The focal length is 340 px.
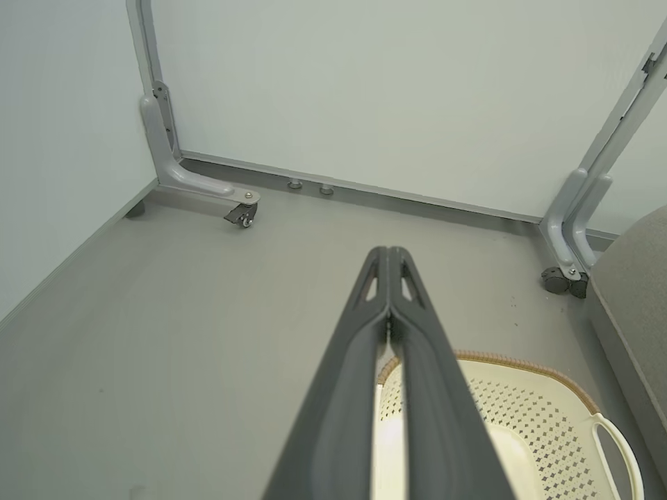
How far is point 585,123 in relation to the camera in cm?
66.1

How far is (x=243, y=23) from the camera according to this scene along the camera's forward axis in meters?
0.65

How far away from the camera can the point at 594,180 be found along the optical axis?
73.8 cm

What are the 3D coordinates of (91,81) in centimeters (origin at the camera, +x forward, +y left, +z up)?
(53.8, 36.4, 25.5)

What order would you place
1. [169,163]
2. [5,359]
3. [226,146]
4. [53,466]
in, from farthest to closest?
[226,146], [169,163], [5,359], [53,466]

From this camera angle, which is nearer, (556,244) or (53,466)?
(53,466)

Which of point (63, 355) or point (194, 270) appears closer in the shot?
point (63, 355)

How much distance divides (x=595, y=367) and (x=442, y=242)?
42.1 centimetres

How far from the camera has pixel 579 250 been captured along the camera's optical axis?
0.77 meters

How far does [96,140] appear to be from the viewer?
22.88 inches

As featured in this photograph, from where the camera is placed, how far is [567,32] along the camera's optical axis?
56.1cm

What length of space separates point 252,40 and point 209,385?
0.63m

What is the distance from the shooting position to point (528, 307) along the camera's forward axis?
2.321ft

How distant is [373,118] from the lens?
73.4 centimetres

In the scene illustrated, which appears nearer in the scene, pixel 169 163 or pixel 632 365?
pixel 632 365

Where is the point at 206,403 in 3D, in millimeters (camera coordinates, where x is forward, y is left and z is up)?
(532, 185, -227)

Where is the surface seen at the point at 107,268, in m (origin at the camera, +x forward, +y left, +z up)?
(0.694, 0.426, -0.034)

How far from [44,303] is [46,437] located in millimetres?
242

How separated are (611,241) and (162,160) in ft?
3.66

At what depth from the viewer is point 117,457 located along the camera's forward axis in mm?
475

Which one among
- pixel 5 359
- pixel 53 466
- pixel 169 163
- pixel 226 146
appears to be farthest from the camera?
pixel 226 146

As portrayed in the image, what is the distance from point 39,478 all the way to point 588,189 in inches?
44.11

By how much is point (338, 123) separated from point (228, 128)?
255 millimetres
